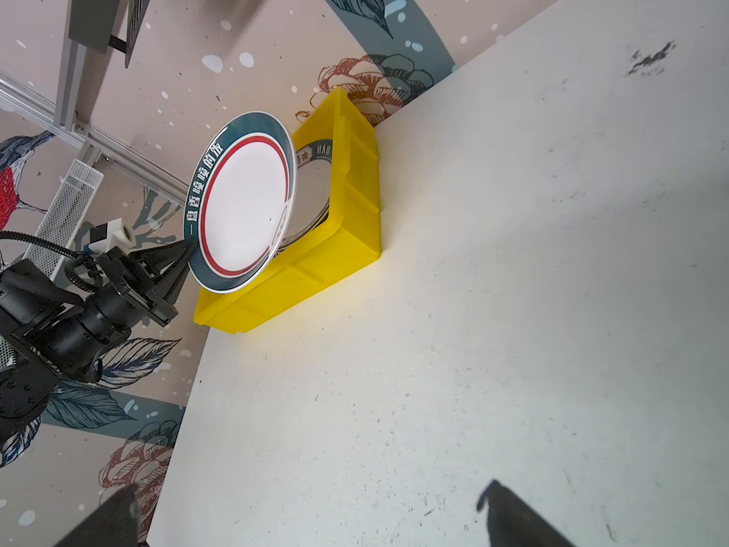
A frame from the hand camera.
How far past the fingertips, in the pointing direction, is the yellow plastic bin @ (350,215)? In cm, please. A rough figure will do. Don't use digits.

Thirty-four centimetres

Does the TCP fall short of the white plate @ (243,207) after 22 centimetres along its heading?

Yes

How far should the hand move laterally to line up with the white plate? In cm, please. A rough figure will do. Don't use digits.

Eight centimetres to the left

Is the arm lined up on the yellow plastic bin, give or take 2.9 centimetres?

No

